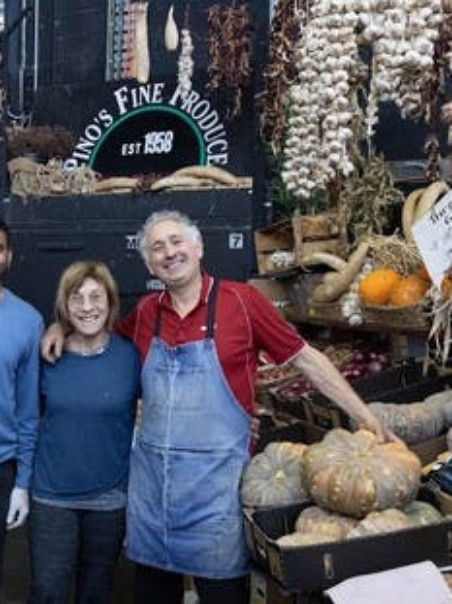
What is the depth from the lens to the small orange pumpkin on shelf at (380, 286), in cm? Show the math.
Edges: (358, 284), (398, 284)
Real size parallel to the image plane ≈ 18.3 cm
Size in pixels = 398 − 358 = 40 px
Focal length ≈ 1000 px
Distance = focal length × real size ÷ size in pixels = 1000 × 18.3 ÷ 40 = 457.5 cm
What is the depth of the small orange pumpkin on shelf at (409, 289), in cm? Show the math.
Edges: (390, 292), (428, 292)
Real size parallel to the image plane ≈ 16.3 cm
Size in pixels = 428 − 390 = 38 px
Distance = focal length × real size ÷ size in pixels = 1000 × 16.3 ÷ 38 = 428.9 cm
